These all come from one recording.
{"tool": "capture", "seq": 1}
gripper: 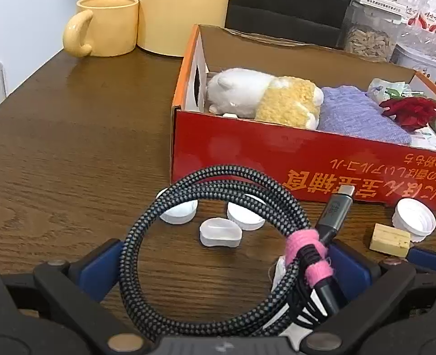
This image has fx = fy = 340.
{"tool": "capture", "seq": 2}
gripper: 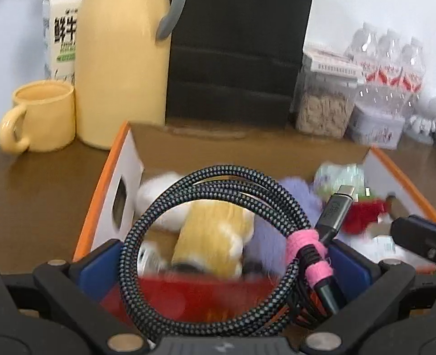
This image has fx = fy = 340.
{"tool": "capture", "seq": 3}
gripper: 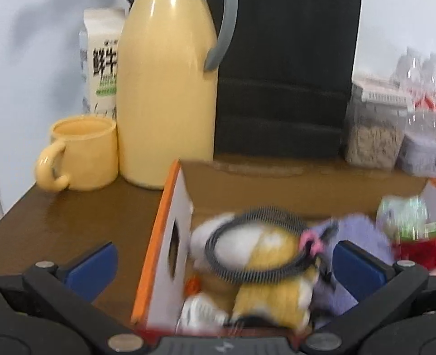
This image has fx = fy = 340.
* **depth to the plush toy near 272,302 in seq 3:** 22.4 cm.
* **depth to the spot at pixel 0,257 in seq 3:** 29.2 cm.
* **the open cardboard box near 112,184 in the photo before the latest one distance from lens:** 29.4 cm.
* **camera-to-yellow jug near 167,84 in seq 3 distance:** 39.2 cm.
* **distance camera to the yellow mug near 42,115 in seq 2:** 40.6 cm.
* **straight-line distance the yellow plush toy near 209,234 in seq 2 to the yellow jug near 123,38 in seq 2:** 27.1 cm.
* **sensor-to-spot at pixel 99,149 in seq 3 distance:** 41.8 cm.
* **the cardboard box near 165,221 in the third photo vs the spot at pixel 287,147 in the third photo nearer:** The cardboard box near 165,221 in the third photo.
